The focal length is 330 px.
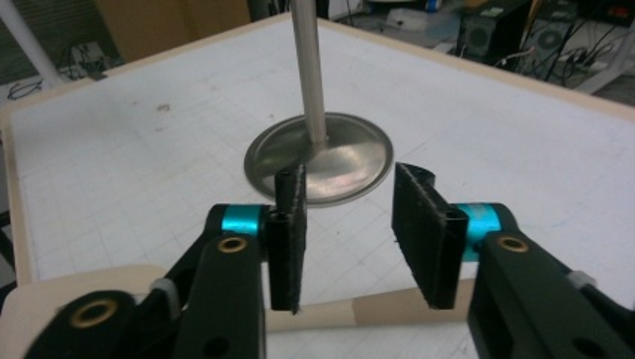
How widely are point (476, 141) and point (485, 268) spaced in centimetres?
29.3

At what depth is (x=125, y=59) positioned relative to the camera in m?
1.802

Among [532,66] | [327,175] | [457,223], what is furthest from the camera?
[532,66]

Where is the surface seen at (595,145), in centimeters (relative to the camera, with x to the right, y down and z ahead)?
(26.1, -3.1, 30.3)

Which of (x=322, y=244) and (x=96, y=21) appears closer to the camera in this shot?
(x=322, y=244)

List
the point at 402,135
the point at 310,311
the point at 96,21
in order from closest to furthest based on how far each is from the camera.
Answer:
the point at 310,311, the point at 402,135, the point at 96,21

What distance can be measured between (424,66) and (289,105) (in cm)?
20.2

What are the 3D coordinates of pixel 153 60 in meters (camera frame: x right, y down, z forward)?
(-0.306, -0.222, 0.605)

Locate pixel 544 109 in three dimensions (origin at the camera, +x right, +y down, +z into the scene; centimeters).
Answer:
(24.9, -7.6, 35.4)

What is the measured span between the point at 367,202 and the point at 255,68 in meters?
0.329

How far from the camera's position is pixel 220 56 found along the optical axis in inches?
21.84

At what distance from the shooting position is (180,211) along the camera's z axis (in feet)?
0.939

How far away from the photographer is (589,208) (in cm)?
25.0

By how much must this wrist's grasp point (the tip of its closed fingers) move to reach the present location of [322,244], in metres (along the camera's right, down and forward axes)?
(-0.005, 0.043, 0.135)

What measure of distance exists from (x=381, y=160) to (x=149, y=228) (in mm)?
214

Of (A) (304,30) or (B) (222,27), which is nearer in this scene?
(A) (304,30)

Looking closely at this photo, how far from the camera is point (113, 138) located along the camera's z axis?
0.387 m

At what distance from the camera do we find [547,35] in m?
1.398

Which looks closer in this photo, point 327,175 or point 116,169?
point 327,175

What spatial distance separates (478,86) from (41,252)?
485mm

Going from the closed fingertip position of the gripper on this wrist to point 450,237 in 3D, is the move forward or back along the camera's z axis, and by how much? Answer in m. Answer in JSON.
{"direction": "back", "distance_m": 0.040}

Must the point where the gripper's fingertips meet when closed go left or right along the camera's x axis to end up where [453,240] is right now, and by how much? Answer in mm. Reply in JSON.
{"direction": "right", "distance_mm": 21}

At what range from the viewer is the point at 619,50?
1.483 meters

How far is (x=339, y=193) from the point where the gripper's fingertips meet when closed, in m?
0.168

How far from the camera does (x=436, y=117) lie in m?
0.361

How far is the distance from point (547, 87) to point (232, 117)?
0.380 m

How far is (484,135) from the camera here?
329mm
